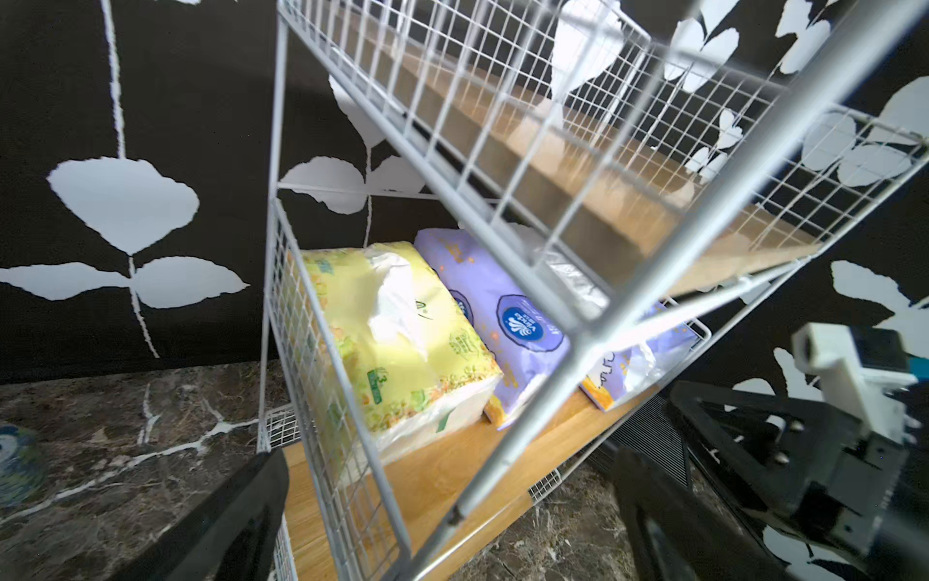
- does the gripper need to shift right to line up with the pale yellow tissue pack at (424,374)
A: No
B: Yes
- A: No
- How far ahead along the tool axis is the pale yellow tissue pack at (424,374) from the TCP?
A: 0.064 m
B: 0.043 m
C: 0.028 m
- A: 0.064 m
